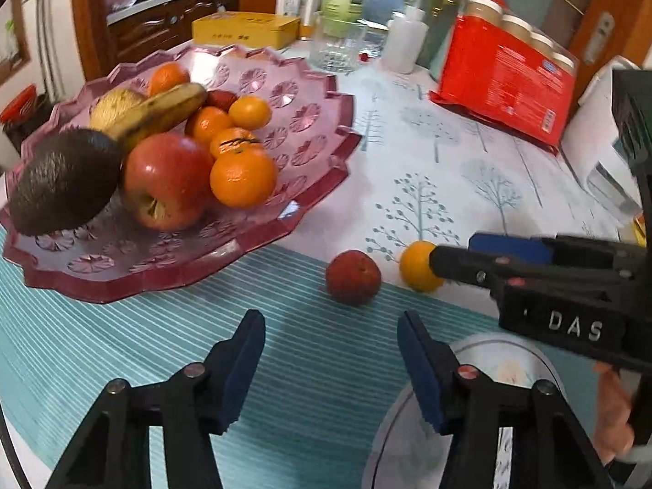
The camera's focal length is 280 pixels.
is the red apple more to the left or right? left
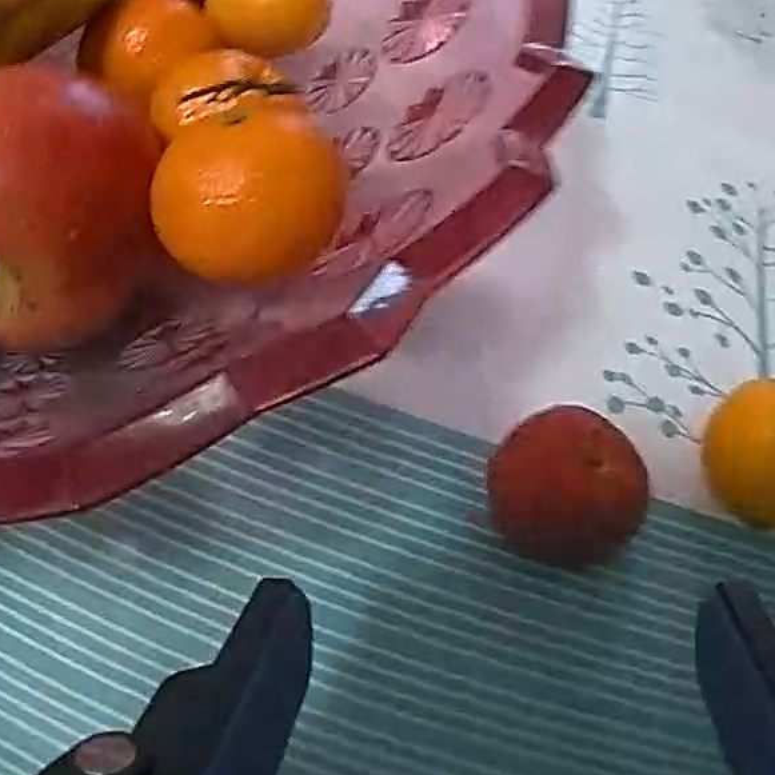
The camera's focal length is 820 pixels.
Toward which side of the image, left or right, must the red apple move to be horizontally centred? right
